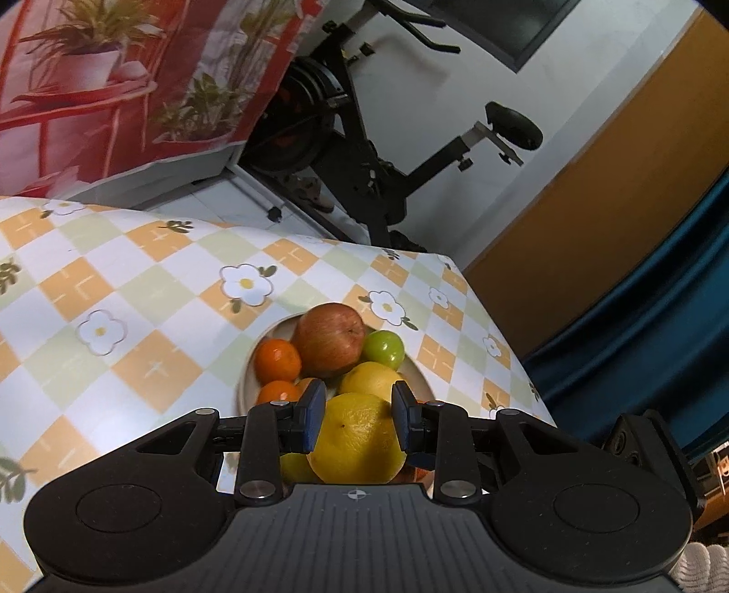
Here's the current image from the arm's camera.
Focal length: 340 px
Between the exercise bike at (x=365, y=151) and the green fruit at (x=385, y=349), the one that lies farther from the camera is the exercise bike.
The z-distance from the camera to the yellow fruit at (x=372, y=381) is 233 millimetres.
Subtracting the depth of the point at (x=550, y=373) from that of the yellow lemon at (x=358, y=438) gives -714 millimetres.
